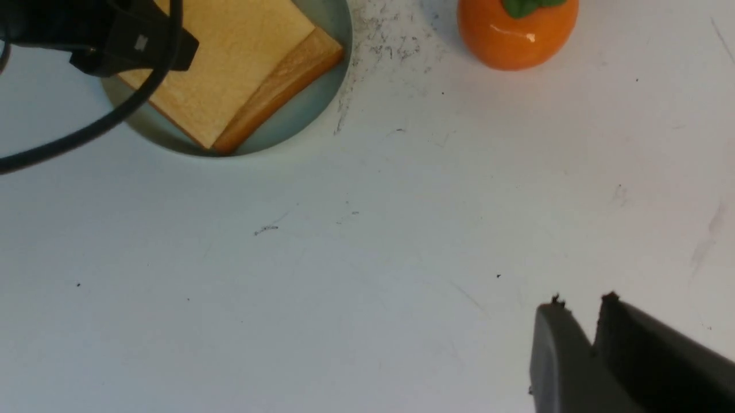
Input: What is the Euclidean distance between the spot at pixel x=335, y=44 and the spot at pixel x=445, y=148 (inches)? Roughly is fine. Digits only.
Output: 4
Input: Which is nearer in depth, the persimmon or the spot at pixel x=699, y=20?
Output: persimmon
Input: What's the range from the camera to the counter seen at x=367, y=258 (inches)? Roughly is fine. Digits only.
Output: 14
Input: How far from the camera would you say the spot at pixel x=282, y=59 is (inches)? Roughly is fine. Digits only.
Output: 15
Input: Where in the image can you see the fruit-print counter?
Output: not in frame
